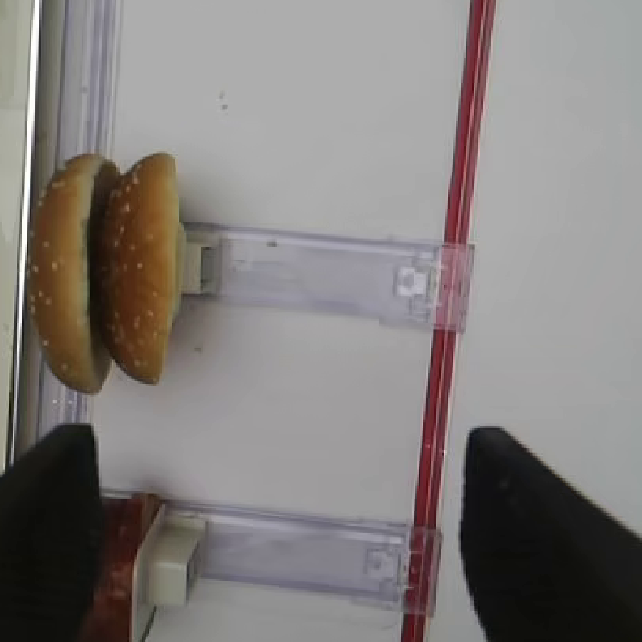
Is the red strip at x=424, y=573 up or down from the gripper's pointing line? down
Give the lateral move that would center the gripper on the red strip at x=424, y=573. 6.5 centimeters right
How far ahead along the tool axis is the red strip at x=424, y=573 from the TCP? 17.7 centimeters
